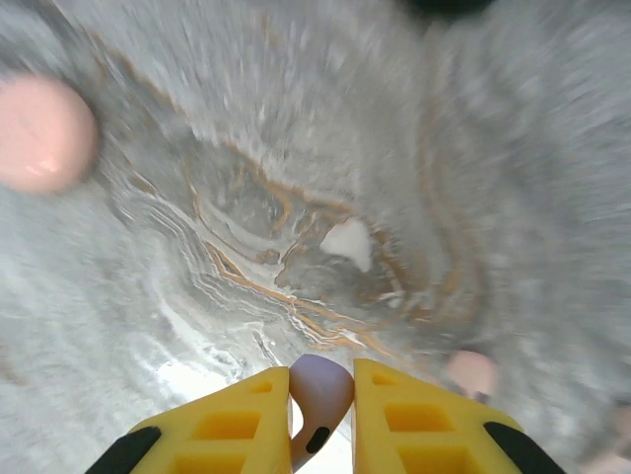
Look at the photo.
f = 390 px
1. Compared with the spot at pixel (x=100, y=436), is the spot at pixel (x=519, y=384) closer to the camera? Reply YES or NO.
YES
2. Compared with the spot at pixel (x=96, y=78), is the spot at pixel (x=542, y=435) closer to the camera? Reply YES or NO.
YES
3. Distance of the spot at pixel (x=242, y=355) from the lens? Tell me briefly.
Around 15.9 centimeters.
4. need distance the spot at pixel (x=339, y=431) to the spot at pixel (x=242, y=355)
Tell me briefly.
4.9 centimeters or so.
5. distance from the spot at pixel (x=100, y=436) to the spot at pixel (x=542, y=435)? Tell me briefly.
Best guess: 18.2 centimeters.
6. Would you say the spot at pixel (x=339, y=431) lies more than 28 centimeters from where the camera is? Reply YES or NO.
NO
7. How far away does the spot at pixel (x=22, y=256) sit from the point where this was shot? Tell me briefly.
Close to 17.5 centimeters.
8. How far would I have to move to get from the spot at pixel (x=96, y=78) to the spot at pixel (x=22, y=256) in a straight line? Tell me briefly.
roughly 8.8 centimeters
